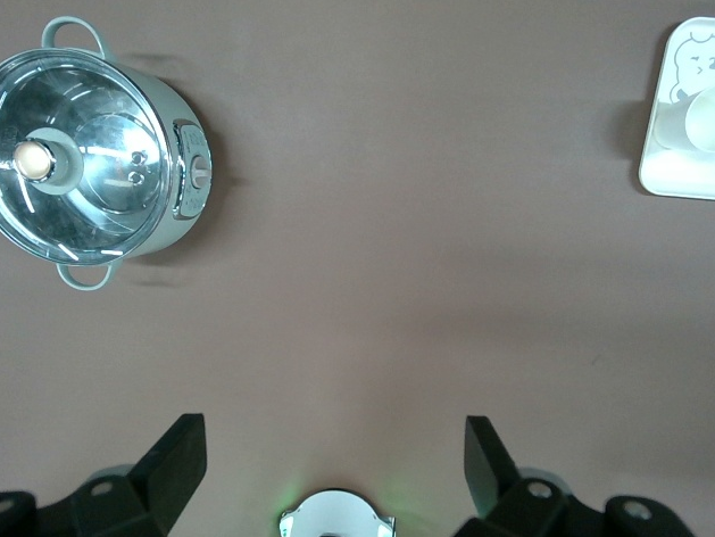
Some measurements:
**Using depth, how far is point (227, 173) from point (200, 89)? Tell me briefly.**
The distance separating point (227, 173) and point (200, 89) is roughly 11.8 cm.

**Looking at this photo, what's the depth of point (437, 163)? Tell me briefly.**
The camera is separated from point (437, 163) by 61.3 cm.

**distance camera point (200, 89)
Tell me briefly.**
The depth of point (200, 89) is 61.0 cm.

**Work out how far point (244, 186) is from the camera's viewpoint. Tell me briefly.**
Looking through the camera, point (244, 186) is about 63.4 cm away.

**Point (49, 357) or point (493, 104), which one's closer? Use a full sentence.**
In this photo, of point (493, 104) and point (49, 357), the one closer to the camera is point (493, 104).

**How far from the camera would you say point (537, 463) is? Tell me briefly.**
Point (537, 463) appears at a camera distance of 69.8 cm.

